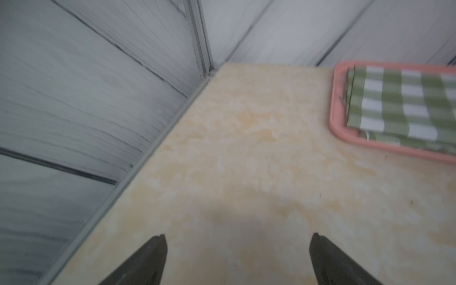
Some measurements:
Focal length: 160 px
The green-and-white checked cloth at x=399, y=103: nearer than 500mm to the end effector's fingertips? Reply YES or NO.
YES.

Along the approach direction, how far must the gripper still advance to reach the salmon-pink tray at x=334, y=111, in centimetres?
17.4cm.

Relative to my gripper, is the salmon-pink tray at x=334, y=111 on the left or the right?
Right.

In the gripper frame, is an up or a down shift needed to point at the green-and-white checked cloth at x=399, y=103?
Up.

